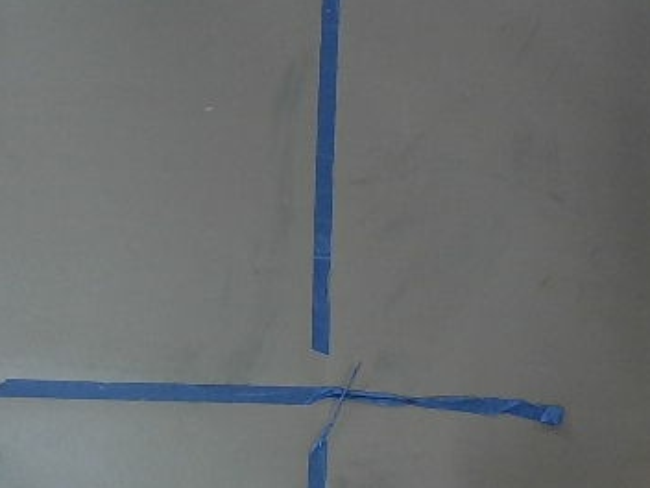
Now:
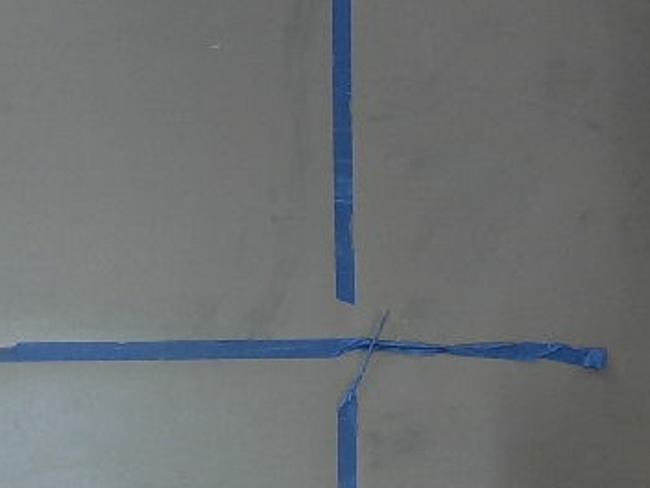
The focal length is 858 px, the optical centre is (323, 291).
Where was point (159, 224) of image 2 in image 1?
[148, 272]
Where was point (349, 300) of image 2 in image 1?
[324, 350]
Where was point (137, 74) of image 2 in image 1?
[134, 131]
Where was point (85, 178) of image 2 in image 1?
[80, 226]
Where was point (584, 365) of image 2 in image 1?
[542, 420]
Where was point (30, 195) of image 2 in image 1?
[26, 239]
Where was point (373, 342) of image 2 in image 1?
[345, 392]
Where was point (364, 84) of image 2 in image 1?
[346, 150]
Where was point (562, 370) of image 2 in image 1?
[521, 425]
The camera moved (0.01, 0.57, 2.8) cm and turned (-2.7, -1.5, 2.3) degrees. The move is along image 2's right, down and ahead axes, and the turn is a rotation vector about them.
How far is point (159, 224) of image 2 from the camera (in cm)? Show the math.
Same point in image 1: (148, 272)
Lens distortion: small
Corrected for the turn = (148, 272) rotated by (2.7, 1.5, -2.3) degrees = (170, 238)
Disparity in y = 238 - 224 = 14 px
Pixels from centre = 238 - 291 = -53 px
Depth = (focal length * move down - pixels from centre * move ahead) / disparity = (858 * 0.57 - (-53) * 2.8) / 14 = (489.06 - (-148.4)) / 14 = 637.46 / 14 = 45.5 cm
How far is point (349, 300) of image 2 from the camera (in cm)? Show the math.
Same point in image 1: (324, 350)
Lens distortion: small
Corrected for the turn = (324, 350) rotated by (2.7, 1.5, -2.3) degrees = (348, 309)
Disparity in y = 309 - 300 = 9 px, too small to triangulate
Depth by eye ~ 44.8 cm
